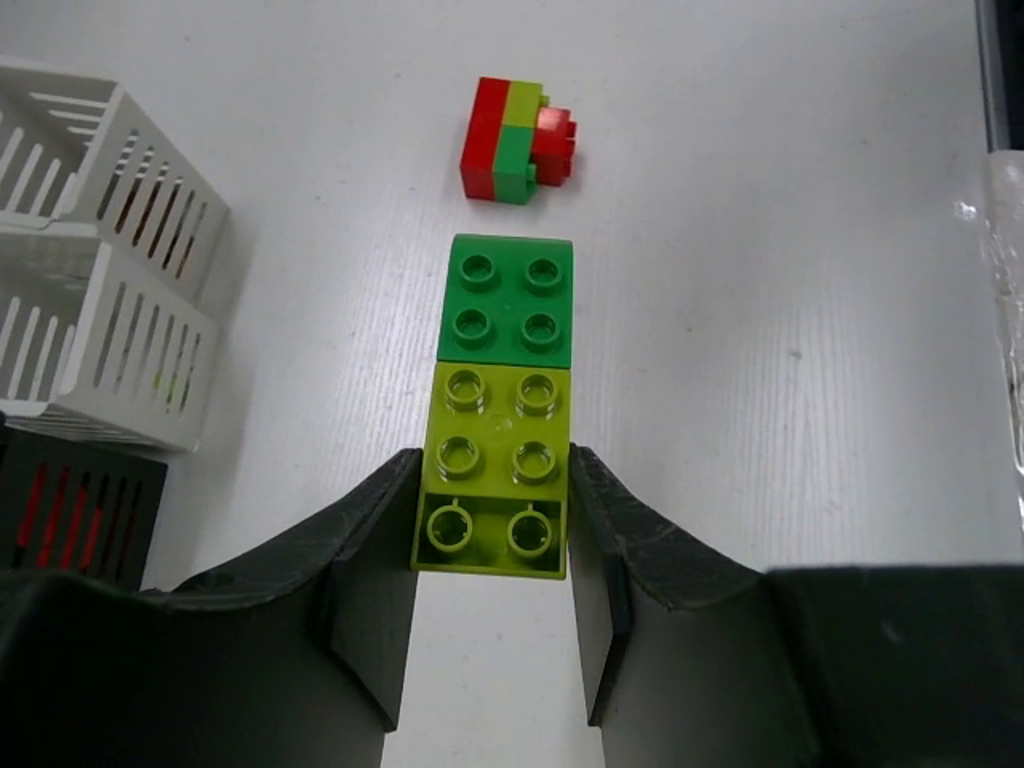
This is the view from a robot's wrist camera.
need width of the green brick at 506,316
Report lengths in mm. Answer in JSON. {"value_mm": 30}
quick check: the green brick at 506,316 or the green lego at 514,172 closer to cam? Answer in JSON. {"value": "green brick"}
What depth would a depth sensor at the camera report for the white basket at 104,351 in mm? Answer in JSON. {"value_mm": 277}
